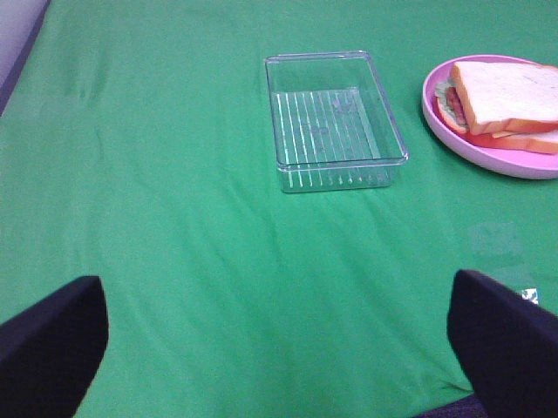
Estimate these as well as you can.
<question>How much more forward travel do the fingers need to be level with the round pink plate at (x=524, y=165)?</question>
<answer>32.7 cm</answer>
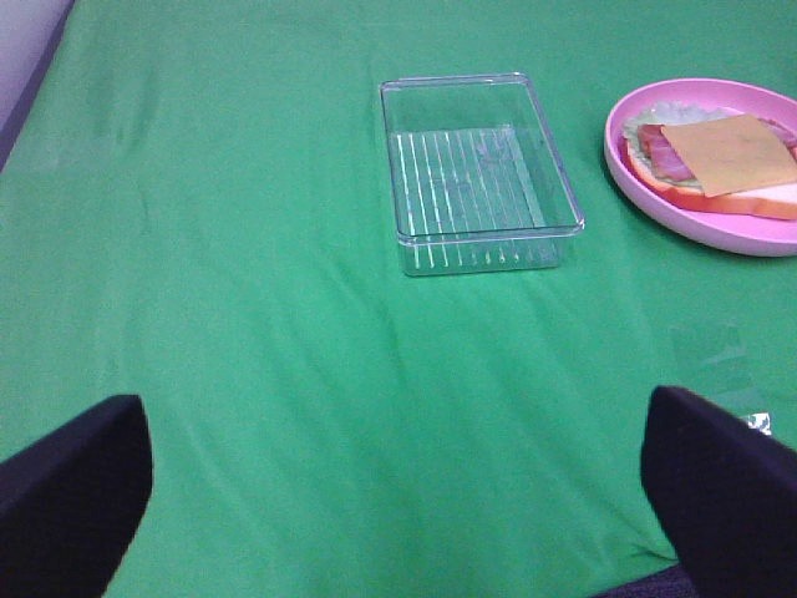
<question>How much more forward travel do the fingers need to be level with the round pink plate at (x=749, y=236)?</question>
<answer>32.5 cm</answer>
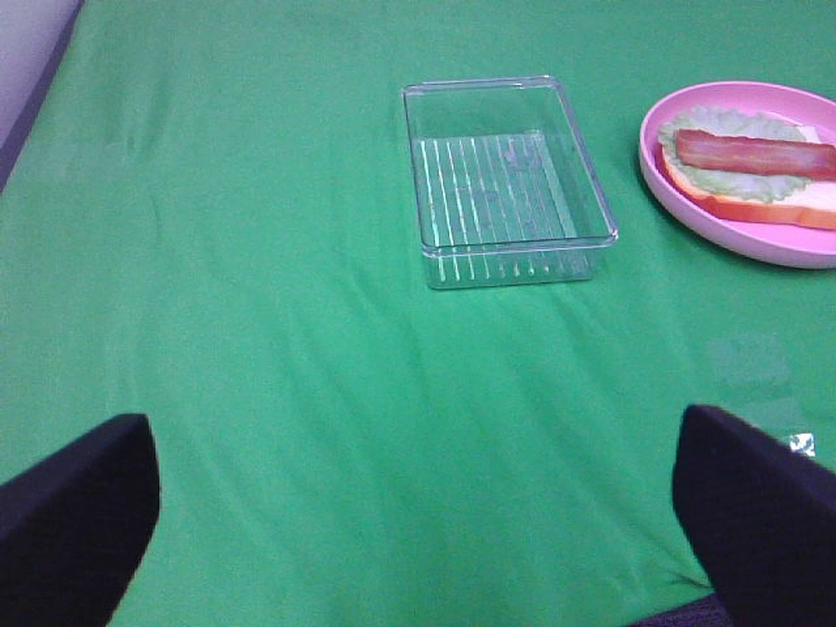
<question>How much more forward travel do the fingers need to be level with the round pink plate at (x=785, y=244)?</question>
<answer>32.6 cm</answer>
